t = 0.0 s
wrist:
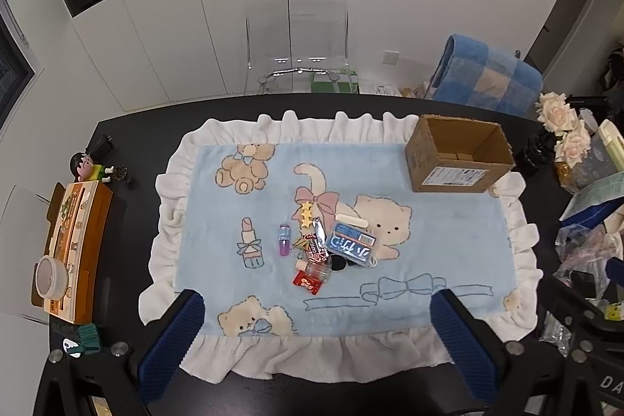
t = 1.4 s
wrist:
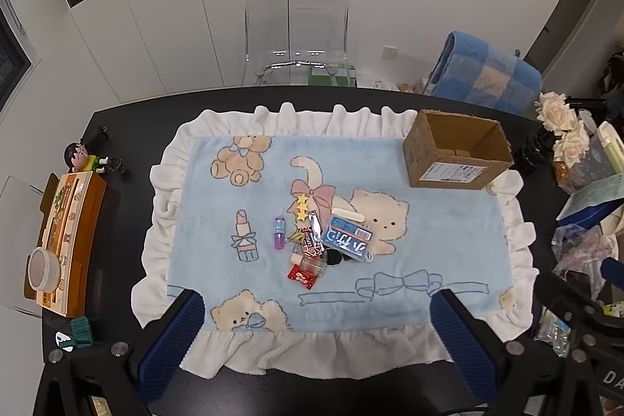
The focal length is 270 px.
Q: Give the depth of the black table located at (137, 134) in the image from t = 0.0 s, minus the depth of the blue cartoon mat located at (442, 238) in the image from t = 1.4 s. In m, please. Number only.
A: 0.099
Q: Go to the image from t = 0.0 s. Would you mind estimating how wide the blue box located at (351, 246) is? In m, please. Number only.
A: 0.049
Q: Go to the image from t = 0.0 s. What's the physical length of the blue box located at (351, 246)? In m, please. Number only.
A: 0.070
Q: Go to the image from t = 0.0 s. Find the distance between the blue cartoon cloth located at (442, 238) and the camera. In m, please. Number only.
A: 0.457
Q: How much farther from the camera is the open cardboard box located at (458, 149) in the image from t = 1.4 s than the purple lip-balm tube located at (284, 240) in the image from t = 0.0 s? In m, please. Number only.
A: 0.072
